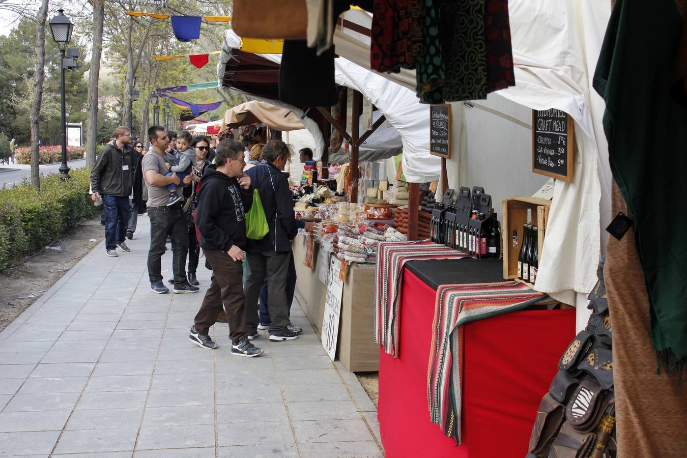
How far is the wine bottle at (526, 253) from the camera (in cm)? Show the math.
Edge pixels: (527, 224), (524, 281)
Actual size ≈ 30.2 cm
Apparent size = √((527 - 524)² + (281 - 224)²) = 57 px
Focal length ≈ 650 px
Distance from the camera = focal length · actual size / apparent size = 650 · 30.2 / 57 = 344.4 cm
